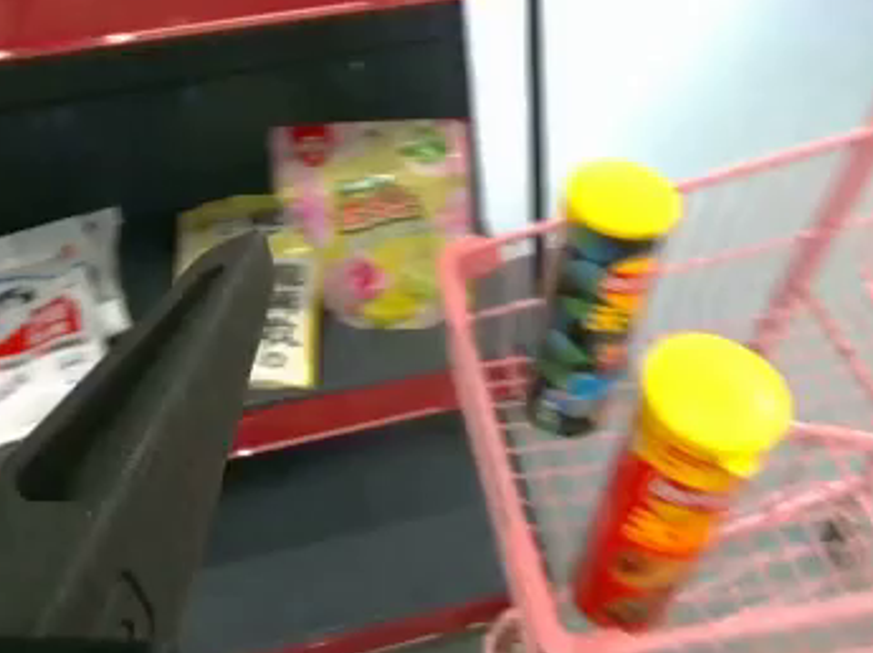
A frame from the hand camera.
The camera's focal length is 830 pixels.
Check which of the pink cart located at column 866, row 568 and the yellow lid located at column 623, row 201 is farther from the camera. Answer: The pink cart.
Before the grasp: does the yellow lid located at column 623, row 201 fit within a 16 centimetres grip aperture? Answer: Yes.
